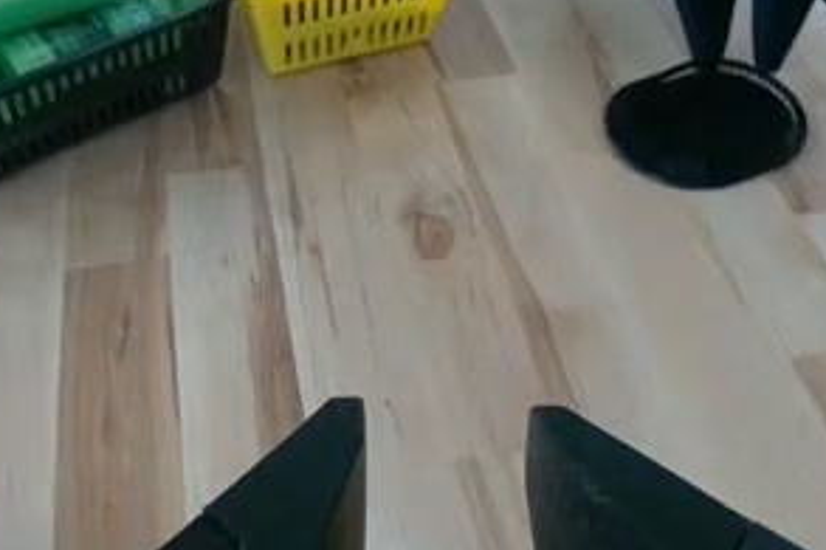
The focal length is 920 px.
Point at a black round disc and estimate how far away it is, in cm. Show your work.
Pixel: (706, 122)
Edge pixels: (607, 125), (804, 125)
Span in pixels = 804 - 607 = 197 px
Physical span ≈ 9.2 cm
Distance from the camera = focal length × physical span / span in pixels = 920 × 9.2 / 197 = 43.0 cm
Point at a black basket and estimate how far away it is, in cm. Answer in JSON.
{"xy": [54, 108], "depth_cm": 39.7}
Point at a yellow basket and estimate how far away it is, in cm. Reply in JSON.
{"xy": [367, 9], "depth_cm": 43.7}
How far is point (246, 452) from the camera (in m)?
0.320
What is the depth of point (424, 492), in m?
0.309
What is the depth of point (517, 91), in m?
0.448
